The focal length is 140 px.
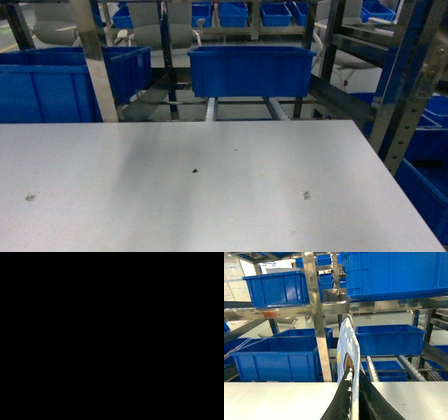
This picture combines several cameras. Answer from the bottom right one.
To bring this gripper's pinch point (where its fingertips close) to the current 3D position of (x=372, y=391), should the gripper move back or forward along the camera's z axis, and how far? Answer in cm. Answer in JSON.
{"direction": "back", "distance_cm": 2.9}

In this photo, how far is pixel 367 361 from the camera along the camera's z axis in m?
0.945

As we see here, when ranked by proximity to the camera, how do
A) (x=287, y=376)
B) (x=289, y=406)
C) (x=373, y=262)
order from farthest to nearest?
(x=287, y=376)
(x=289, y=406)
(x=373, y=262)

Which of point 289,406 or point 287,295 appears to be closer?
point 289,406

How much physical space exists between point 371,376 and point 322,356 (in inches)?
12.75

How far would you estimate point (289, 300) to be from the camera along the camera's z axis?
0.799 metres

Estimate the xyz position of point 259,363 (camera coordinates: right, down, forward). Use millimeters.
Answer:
(-405, 124, 706)

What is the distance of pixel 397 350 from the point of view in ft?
3.305

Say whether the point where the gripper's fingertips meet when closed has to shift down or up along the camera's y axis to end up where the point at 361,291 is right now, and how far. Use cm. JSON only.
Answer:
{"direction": "up", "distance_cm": 18.2}

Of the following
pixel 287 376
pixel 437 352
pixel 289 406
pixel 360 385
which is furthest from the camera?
pixel 437 352

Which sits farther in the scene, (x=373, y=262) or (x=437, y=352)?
(x=437, y=352)

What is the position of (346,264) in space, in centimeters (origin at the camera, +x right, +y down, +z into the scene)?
(2.2, -24.4, 46.3)

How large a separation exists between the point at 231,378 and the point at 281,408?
0.575 meters

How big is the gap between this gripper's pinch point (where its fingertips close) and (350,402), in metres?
0.035

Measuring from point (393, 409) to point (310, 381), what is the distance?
2.278 feet

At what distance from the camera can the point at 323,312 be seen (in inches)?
20.08

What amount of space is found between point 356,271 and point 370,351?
2.192 feet

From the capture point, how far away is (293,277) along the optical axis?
0.755m

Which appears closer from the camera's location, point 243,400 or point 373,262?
point 373,262

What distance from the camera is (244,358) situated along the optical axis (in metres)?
0.706

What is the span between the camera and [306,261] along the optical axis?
45.3cm

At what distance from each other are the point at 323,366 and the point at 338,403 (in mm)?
553

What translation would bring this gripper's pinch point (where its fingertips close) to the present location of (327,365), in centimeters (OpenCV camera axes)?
(-6.1, 9.2, 50.0)

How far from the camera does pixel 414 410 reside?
1.574 ft

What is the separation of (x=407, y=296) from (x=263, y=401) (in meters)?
0.682

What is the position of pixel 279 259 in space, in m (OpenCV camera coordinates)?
(-0.391, -0.512, 0.898)

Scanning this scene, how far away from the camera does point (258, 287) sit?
78.7 centimetres
